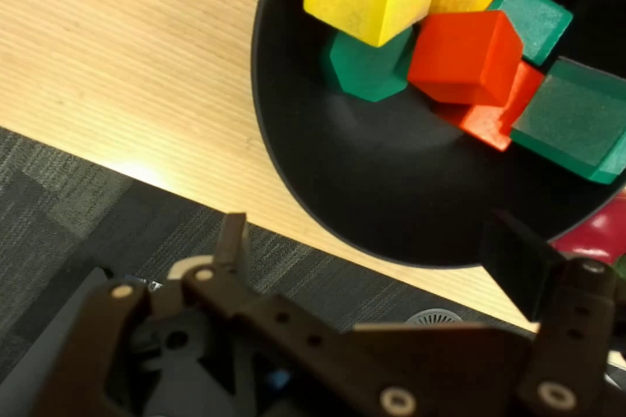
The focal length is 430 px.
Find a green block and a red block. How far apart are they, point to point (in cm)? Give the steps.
Green block: at (590, 119), depth ≈ 16.9 cm
Red block: at (468, 45), depth ≈ 16.8 cm
Gap in the image plane ≈ 5.7 cm
Depth gap = 16.9 - 16.8 = 0.1 cm
Straight-line distance = sqrt(gap in the image plane^2 + depth gap^2) = sqrt(5.7^2 + 0.1^2) = 5.7 cm
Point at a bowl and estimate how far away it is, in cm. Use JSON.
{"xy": [396, 180], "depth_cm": 22.7}
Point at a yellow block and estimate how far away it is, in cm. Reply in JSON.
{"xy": [373, 19], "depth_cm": 15.4}
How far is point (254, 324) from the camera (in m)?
0.087
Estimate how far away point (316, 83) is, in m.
0.211
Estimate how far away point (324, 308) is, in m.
1.213
